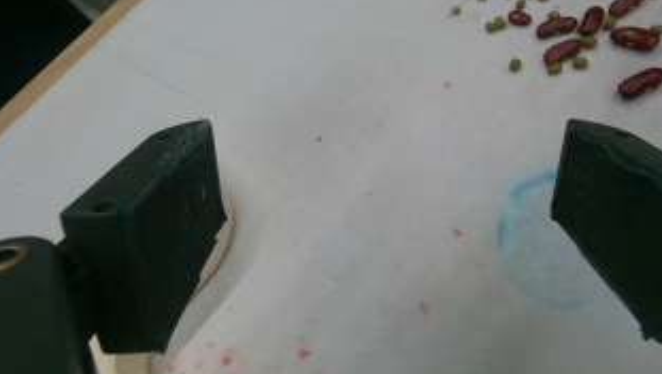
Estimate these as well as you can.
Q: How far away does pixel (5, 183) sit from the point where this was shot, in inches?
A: 13.0in.
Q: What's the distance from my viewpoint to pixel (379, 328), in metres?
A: 0.158m.
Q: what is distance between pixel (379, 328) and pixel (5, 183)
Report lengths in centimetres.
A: 29.8cm.
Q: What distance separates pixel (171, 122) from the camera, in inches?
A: 11.1in.
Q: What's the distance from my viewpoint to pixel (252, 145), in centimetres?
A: 23.8cm.
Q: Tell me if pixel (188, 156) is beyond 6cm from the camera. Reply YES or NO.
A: YES.
